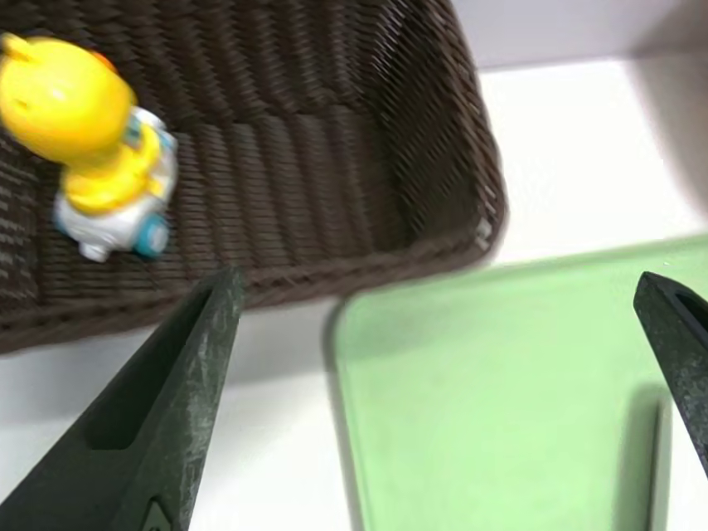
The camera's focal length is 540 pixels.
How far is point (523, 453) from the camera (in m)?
0.309
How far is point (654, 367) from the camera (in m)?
0.331
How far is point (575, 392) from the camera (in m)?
0.323
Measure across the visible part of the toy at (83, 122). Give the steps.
Actual size ≈ 12.2 cm
Edges: (38, 37), (154, 256)
Size in pixels = √((154 - 38)² + (256 - 37)²) = 248 px
